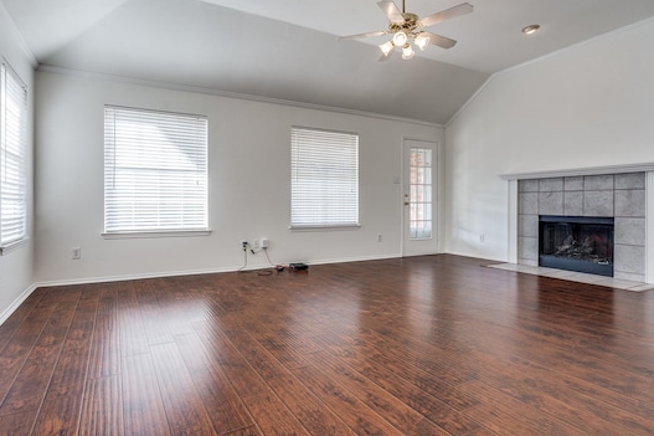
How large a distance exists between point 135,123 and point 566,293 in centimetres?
524

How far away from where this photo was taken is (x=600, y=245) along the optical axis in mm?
5117

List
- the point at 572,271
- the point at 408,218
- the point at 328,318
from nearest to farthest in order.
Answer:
the point at 328,318 → the point at 572,271 → the point at 408,218

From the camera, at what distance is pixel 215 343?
8.34 ft

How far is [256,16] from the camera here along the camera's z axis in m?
4.02

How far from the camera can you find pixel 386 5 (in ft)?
9.57

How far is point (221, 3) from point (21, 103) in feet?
7.20

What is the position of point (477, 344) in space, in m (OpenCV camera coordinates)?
(0.99, 0.83, 2.56)

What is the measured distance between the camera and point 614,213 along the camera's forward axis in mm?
4746

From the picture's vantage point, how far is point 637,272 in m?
4.57

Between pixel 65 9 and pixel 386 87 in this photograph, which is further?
pixel 386 87

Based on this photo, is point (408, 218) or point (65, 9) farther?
point (408, 218)

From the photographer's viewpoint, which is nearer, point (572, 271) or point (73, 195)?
point (73, 195)

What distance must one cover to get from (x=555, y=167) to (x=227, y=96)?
4.61m

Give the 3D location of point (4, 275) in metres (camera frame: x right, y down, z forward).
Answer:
(-2.64, 0.47, 3.00)

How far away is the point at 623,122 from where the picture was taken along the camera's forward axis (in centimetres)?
464

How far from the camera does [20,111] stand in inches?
139

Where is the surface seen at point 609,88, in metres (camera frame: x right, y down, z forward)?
(3.47, -1.59, 4.73)

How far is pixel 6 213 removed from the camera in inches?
122

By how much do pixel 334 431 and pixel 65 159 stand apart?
423 cm

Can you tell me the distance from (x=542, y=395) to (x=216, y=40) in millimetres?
4321

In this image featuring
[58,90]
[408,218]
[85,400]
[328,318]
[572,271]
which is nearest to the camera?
[85,400]

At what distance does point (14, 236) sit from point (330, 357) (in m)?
3.11
